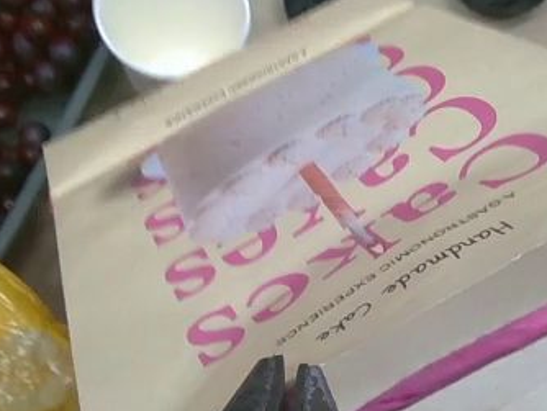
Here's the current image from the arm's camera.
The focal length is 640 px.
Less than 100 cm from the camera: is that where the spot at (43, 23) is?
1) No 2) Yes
2

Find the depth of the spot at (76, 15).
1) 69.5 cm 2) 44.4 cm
2

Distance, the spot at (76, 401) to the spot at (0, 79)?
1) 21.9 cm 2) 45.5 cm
1

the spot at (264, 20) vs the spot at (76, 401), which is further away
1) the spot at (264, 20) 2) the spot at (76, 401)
1

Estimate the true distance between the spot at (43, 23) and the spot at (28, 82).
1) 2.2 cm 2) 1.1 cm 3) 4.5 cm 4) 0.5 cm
3

